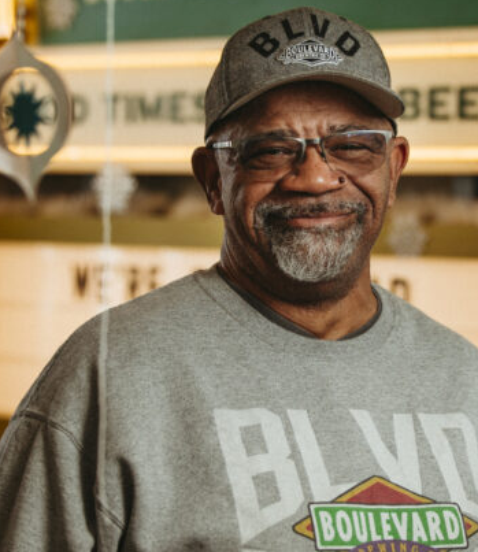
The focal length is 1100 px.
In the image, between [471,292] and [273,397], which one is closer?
[273,397]

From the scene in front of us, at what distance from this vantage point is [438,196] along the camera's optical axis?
3.41 meters

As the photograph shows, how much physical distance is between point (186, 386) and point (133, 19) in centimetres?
247

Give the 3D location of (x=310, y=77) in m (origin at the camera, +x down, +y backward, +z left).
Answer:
(-0.32, -1.79, -0.12)

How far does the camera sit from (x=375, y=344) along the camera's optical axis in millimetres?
1819

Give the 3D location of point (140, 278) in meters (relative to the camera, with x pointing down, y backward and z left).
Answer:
(0.01, -3.92, 0.35)

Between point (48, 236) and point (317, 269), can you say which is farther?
point (48, 236)

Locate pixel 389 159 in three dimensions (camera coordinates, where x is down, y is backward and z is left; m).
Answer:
(-0.20, -1.89, -0.26)

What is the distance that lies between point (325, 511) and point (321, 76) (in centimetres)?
69

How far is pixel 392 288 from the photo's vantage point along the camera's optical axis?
343 centimetres

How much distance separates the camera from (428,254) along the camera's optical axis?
3.37 m

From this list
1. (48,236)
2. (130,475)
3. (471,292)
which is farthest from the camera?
(48,236)

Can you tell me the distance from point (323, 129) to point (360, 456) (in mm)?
533

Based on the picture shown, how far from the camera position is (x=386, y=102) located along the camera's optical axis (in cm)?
186

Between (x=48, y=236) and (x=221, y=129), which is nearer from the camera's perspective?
(x=221, y=129)

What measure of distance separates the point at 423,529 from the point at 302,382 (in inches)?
11.5

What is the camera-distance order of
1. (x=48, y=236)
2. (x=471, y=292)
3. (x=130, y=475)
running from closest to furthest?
(x=130, y=475) < (x=471, y=292) < (x=48, y=236)

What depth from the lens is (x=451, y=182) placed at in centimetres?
339

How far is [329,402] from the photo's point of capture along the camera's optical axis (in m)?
1.71

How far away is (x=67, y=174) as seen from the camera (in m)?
4.20

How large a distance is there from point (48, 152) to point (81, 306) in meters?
2.07

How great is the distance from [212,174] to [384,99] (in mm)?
323

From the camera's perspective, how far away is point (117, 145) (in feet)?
12.5
